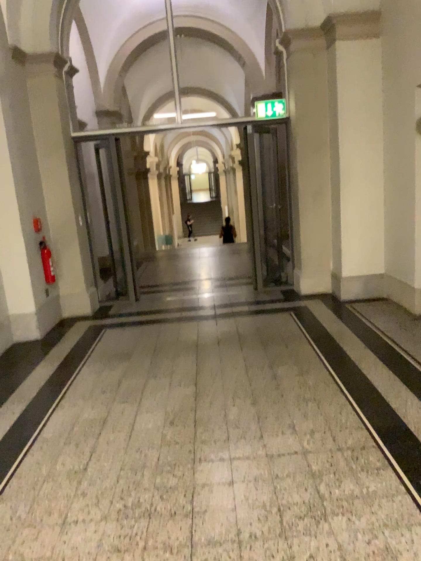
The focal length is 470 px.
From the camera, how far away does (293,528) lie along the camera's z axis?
204 centimetres

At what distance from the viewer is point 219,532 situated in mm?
2057

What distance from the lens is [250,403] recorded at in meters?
3.19

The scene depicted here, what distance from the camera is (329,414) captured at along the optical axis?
9.68 feet

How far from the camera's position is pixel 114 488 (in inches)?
94.7

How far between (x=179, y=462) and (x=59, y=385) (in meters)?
1.58

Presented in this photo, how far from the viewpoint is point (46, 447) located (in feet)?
9.40

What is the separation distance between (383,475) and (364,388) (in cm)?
98

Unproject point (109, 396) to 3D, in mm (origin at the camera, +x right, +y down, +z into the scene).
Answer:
(-743, 910, 3488)

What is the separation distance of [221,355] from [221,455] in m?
1.56

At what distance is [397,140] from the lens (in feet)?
15.4

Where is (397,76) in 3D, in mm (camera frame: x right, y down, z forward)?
(1823, -1924, 4566)

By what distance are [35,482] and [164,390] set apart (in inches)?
47.1

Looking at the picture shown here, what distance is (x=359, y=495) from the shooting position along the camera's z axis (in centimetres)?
220

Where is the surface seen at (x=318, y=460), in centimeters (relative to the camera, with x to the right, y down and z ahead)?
(57, 99, 249)

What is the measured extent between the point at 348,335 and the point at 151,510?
270 centimetres

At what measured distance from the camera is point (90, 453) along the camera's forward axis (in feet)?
9.02

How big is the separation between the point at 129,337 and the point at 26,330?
1.13m
